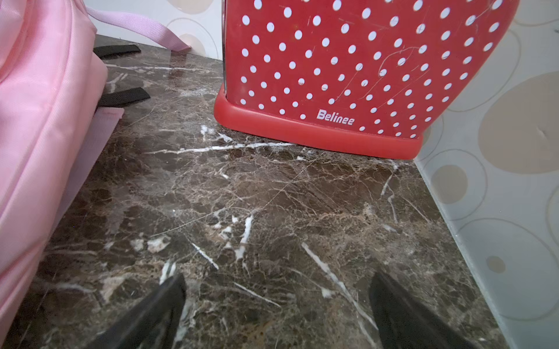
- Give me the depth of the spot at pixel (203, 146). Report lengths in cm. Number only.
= 23.1
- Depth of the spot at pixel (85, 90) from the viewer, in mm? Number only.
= 159
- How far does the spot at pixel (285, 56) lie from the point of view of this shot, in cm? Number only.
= 17.9
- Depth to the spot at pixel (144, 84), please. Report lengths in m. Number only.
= 0.276
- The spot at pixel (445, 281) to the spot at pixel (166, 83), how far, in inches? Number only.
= 16.0
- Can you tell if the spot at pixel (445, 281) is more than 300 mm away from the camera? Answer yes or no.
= no
